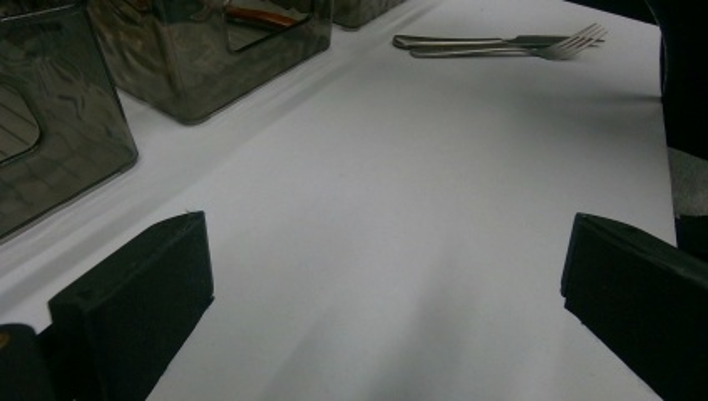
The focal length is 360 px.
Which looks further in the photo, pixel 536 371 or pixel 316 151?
pixel 316 151

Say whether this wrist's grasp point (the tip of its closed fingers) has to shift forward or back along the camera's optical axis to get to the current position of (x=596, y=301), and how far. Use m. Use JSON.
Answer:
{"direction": "back", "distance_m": 0.039}

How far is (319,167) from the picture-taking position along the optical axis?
0.200m

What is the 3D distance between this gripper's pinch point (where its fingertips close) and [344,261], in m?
0.054

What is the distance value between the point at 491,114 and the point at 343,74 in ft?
0.369

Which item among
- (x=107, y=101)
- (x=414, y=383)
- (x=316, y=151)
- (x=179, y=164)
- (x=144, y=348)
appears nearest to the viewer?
(x=144, y=348)

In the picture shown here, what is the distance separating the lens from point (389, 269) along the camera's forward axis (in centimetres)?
16.2

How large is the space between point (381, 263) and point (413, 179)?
0.197ft

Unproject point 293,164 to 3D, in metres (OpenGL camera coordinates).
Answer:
(-0.034, 0.020, -0.200)

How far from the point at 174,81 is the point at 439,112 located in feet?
0.548

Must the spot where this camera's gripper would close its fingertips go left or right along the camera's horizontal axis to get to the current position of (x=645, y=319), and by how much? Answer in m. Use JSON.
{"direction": "right", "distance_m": 0.044}

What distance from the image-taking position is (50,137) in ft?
0.471

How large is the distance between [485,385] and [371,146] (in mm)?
137

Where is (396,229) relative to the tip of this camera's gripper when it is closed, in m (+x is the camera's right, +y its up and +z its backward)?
(0.011, -0.007, -0.064)

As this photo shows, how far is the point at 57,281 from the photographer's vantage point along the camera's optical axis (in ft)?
0.455

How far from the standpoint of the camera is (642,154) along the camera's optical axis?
248 millimetres

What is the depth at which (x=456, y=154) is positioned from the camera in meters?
0.223

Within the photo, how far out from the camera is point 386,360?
135 millimetres

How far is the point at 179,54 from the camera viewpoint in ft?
0.594

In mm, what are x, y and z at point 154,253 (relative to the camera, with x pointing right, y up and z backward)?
(-38, -10, -68)

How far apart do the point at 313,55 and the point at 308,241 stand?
17.5cm

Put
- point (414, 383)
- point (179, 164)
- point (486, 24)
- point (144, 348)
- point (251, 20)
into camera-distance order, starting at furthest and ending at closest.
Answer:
point (486, 24) → point (251, 20) → point (179, 164) → point (414, 383) → point (144, 348)

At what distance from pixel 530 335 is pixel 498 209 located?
69mm

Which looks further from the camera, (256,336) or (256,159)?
(256,159)

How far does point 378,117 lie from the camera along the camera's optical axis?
239mm

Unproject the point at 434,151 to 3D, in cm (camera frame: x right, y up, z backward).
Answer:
(5.0, 3.0, -22.3)
